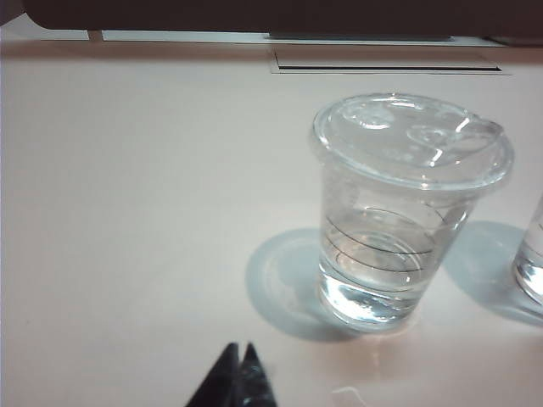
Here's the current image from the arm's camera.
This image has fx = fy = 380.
Find the distance between the small coffee cup and the camera. Answer in m. Roughly is fine. Leave out the unit. -> 0.18
For alignment with the small coffee cup, is a rightward move of the end effector required? -> Yes.
